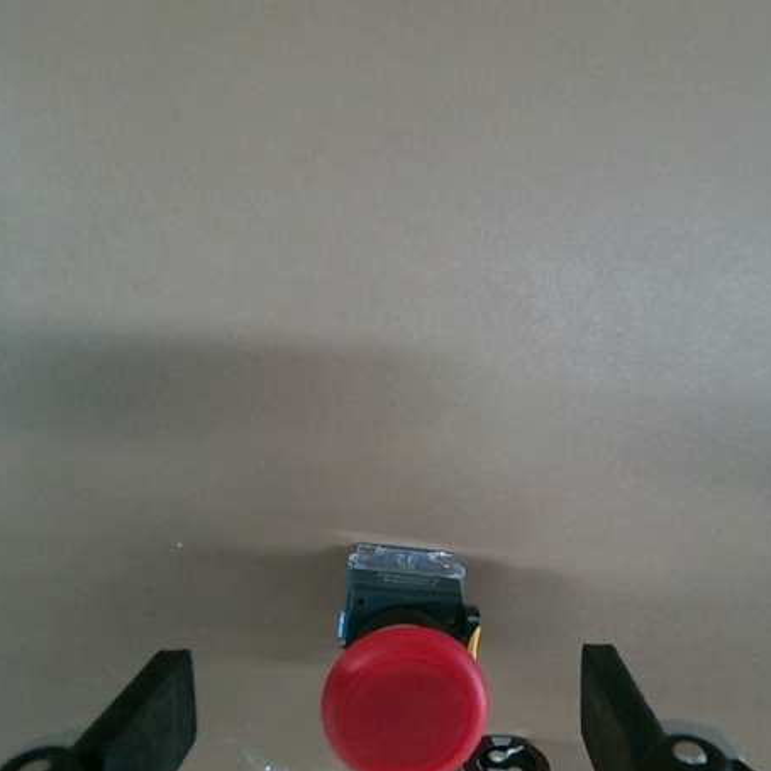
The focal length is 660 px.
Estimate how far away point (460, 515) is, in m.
0.221
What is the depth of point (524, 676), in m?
0.230
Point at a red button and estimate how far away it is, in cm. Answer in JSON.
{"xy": [405, 690], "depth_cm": 14.8}
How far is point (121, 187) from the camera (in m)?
0.202
